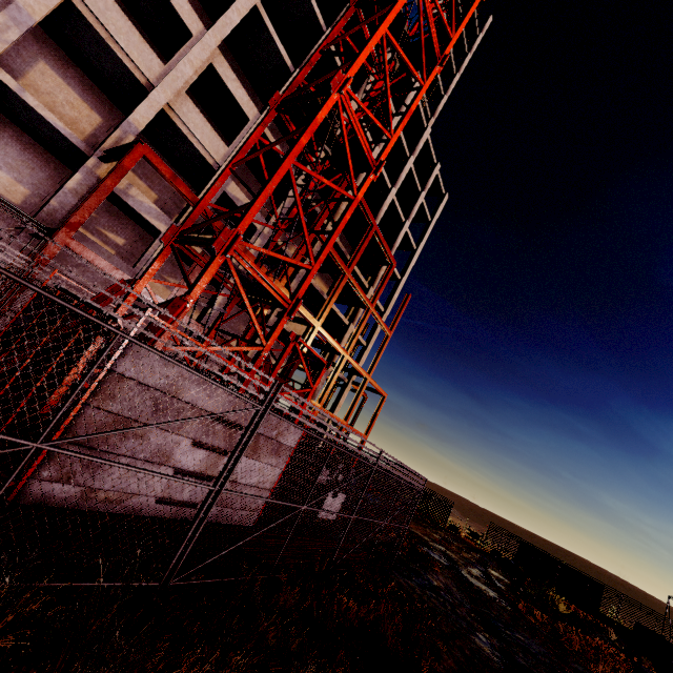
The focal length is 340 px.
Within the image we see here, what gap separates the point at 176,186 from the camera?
12492 millimetres

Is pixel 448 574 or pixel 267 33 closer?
pixel 448 574

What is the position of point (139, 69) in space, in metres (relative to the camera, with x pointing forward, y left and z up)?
(14.21, 8.33, 11.26)

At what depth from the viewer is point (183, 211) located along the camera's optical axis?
16922 mm

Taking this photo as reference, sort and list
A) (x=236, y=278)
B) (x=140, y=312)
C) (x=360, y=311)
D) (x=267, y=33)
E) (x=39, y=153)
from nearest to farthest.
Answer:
(x=140, y=312)
(x=236, y=278)
(x=39, y=153)
(x=267, y=33)
(x=360, y=311)

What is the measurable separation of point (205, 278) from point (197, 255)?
2.63 metres

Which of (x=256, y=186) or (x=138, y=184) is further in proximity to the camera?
(x=256, y=186)

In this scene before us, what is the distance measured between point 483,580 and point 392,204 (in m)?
28.5

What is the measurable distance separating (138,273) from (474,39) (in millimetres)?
52560

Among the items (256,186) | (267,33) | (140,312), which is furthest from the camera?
(256,186)

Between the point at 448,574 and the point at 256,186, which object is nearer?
the point at 448,574

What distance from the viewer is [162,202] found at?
64.3 ft

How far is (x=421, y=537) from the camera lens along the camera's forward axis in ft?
62.5

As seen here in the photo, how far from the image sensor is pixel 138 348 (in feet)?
15.4

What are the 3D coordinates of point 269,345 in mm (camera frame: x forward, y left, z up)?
(8367, 1660, -222)

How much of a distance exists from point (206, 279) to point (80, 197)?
11.1 metres

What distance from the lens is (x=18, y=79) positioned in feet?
46.8

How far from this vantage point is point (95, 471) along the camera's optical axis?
4621 mm

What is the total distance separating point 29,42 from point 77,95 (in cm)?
208

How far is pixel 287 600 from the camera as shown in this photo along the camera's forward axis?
15.4 feet

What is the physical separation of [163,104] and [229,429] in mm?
15895

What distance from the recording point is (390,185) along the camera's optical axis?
29.8m

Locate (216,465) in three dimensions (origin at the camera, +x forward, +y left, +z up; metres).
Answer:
(6.18, 2.21, -2.37)
